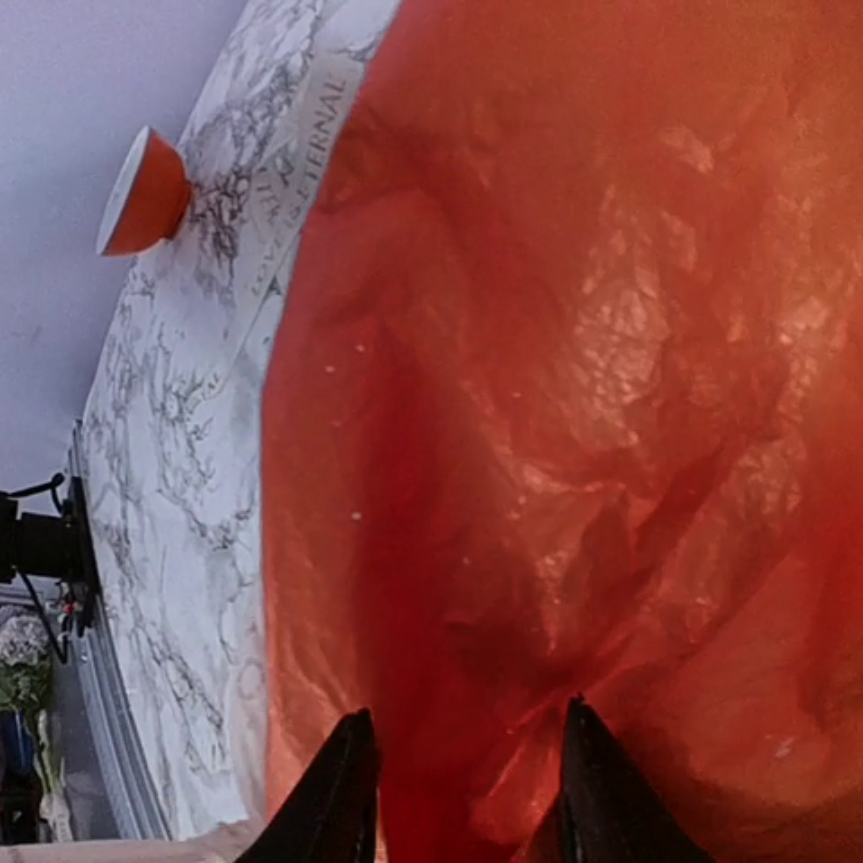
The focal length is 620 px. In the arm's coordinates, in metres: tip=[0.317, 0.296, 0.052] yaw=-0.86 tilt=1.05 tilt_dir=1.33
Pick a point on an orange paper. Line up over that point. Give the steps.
Orange paper: at (657, 403)
Spot straight below the gripper: (538, 725)
Error right in the image ≈ 0.027 m
Error up in the image ≈ 0.057 m
Image right, in the arm's axes = (cos(yaw), sin(yaw)) = (cos(-0.86), sin(-0.86)) = (0.652, -0.758)
Image up, in the arm's axes = (-sin(yaw), cos(yaw)) = (0.758, 0.652)
Move = error right × image right + error up × image up = 0.027 × (0.652, -0.758) + 0.057 × (0.758, 0.652) = (0.061, 0.017) m
New position = tip + move = (0.317, 0.296) + (0.061, 0.017) = (0.378, 0.313) m
Distance to move = √(0.061² + 0.017²) = 0.063 m
Lined up before moving (within 0.02 m)? 0.063 ≥ 0.02, so no
